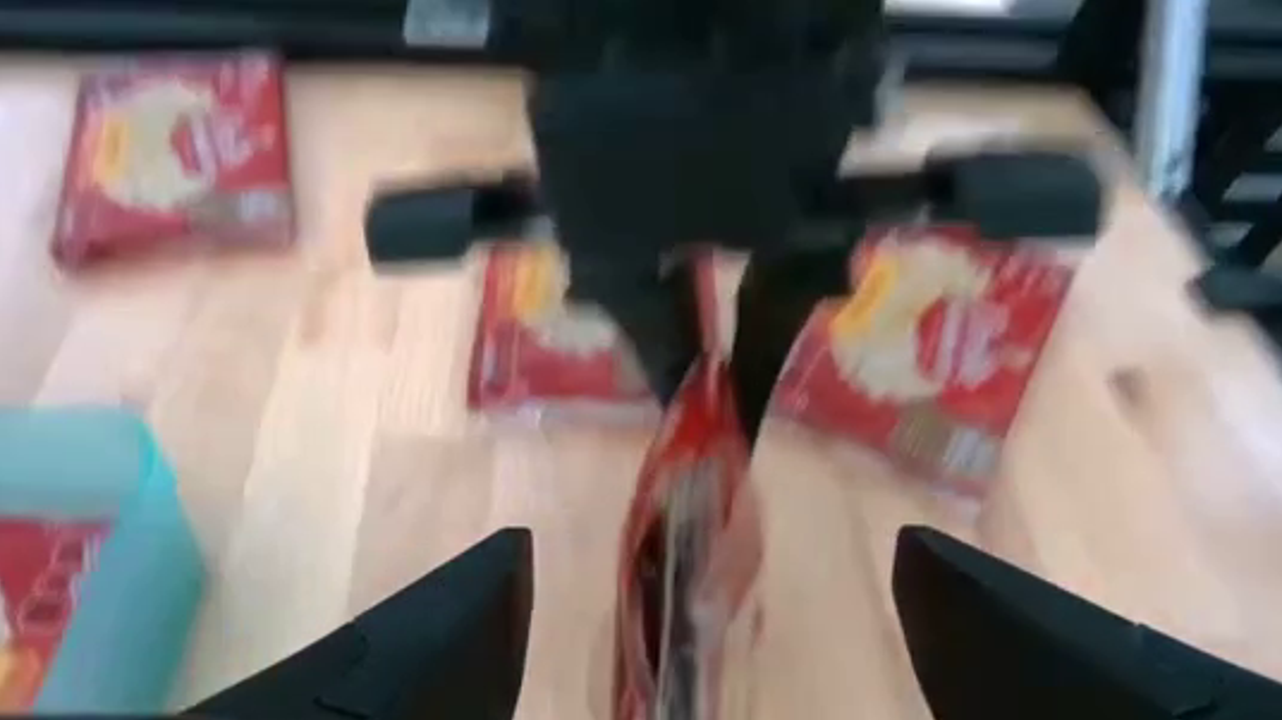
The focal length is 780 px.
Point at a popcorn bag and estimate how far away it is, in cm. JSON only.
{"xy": [175, 178], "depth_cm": 38.0}
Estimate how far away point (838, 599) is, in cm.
28.3
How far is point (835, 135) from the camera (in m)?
0.149
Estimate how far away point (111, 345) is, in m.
0.330
